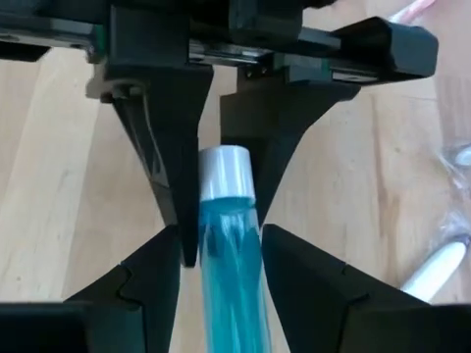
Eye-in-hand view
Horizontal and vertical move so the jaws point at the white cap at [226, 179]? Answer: Approximately 0.2 centimetres right and 1.8 centimetres up.
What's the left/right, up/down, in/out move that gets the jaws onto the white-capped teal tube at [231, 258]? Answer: 0.3 centimetres right, 0.3 centimetres down and 1.0 centimetres back in the gripper frame.
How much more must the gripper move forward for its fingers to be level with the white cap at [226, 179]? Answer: 0.6 centimetres forward.
